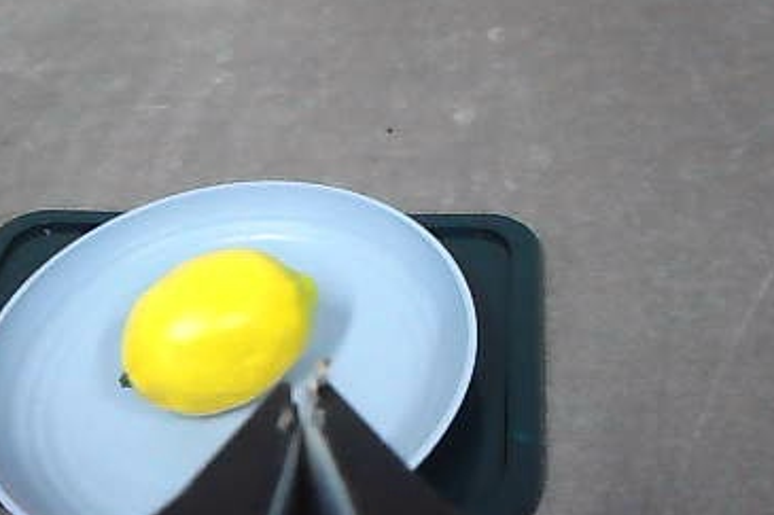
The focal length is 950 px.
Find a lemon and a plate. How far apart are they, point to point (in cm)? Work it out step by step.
Lemon: at (221, 327), depth ≈ 34.5 cm
Plate: at (75, 450), depth ≈ 36.7 cm
Gap in the image plane ≈ 7.6 cm
Depth gap = 36.7 − 34.5 = 2.2 cm
Total distance = √(gap in the image plane² + depth gap²) = √(7.6² + 2.2²) = 7.9 cm
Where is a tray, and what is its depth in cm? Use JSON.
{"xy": [484, 465], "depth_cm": 34.5}
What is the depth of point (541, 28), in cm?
56.8
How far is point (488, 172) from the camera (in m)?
0.476
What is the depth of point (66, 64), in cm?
62.1
